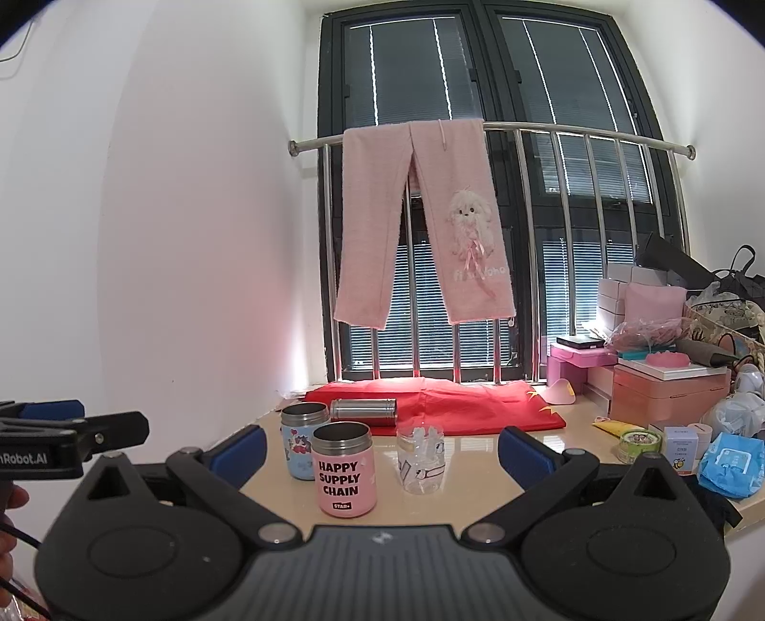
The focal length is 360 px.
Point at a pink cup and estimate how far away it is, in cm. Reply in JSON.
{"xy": [344, 476], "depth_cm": 40.9}
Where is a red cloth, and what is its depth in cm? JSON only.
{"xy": [459, 406], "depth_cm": 84.5}
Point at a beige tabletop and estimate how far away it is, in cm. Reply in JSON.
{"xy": [478, 478], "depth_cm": 52.0}
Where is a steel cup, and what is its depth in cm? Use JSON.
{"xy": [365, 412], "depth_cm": 78.7}
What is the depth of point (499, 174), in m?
1.067
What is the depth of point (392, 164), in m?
1.011
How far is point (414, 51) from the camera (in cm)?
111.2
